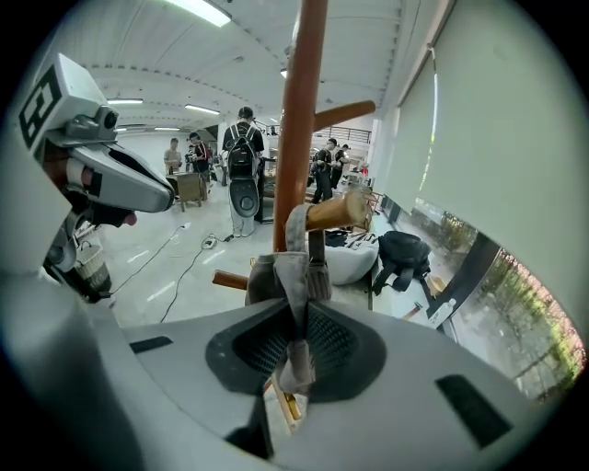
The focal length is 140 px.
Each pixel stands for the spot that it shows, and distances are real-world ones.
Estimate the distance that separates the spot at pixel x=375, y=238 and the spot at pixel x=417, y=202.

Roughly 1.8 ft

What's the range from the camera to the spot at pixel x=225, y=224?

Roughly 7.0 ft

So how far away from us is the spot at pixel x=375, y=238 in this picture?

Roughly 4.0 ft

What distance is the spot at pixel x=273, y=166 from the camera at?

Roughly 7.0 ft

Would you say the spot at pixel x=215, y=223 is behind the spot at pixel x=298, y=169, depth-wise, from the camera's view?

Yes

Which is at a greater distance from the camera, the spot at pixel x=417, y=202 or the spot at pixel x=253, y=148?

The spot at pixel x=253, y=148

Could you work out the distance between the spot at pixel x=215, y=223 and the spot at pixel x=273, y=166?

Roughly 4.5 ft

